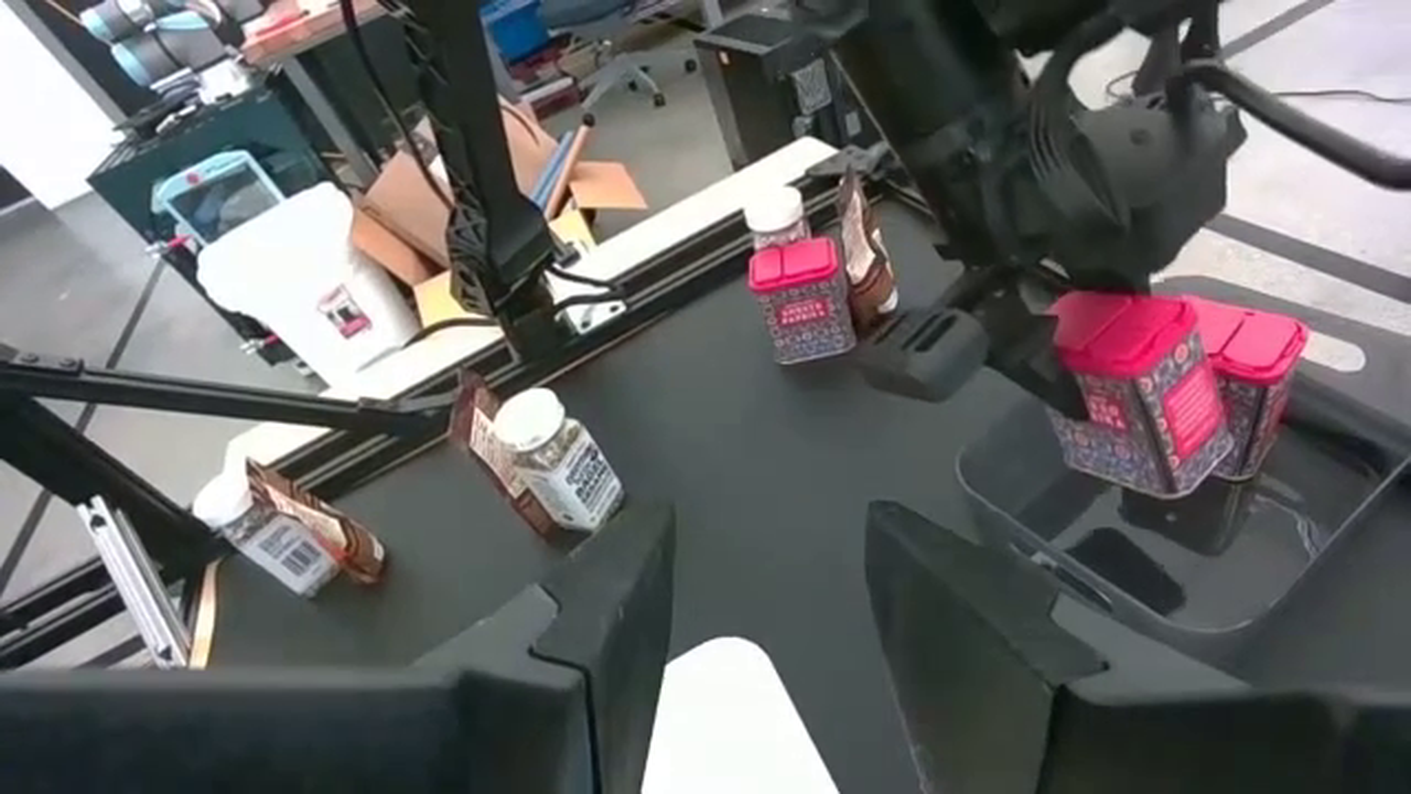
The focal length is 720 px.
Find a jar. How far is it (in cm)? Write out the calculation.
Pixel: (561, 464)
Edges: (526, 484), (590, 436)
Apparent size = √((590 - 526)² + (484 - 436)²) = 80 px
Actual size ≈ 5.3 cm
Distance from the camera = focal length · actual size / apparent size = 720 · 5.3 / 80 = 47.7 cm
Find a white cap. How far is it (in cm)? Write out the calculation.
Pixel: (532, 415)
Edges: (500, 441), (557, 398)
Apparent size = √((557 - 500)² + (441 - 398)²) = 71 px
Actual size ≈ 4.4 cm
Distance from the camera = focal length · actual size / apparent size = 720 · 4.4 / 71 = 44.6 cm
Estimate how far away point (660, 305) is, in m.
0.678
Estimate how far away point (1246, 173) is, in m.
1.842
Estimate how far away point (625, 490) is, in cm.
53.5
